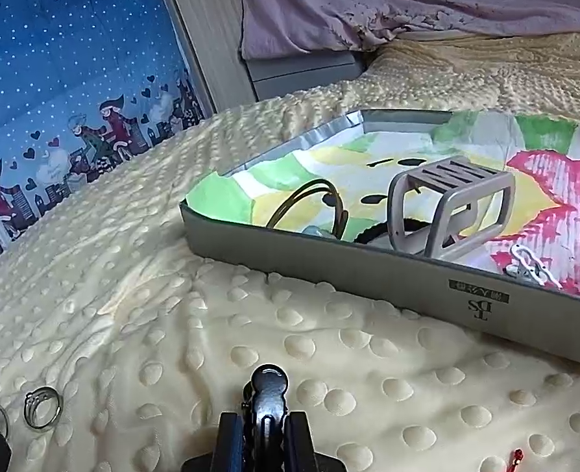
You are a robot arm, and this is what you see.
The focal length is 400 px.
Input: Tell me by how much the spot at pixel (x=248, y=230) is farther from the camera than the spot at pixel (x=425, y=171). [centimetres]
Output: 3.2
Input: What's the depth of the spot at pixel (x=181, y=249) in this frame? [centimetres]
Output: 25.8
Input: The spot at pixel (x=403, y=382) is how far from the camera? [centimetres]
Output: 13.1
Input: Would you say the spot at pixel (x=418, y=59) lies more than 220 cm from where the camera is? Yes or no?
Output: no
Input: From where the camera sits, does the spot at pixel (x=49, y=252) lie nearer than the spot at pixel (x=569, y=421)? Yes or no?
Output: no
